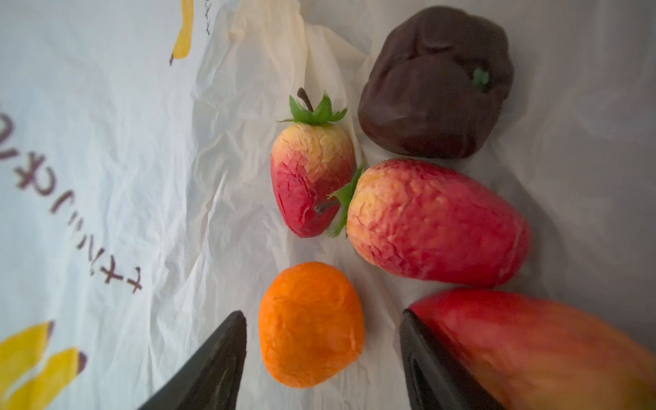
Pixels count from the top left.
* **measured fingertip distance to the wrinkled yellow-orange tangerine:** 1.6 centimeters
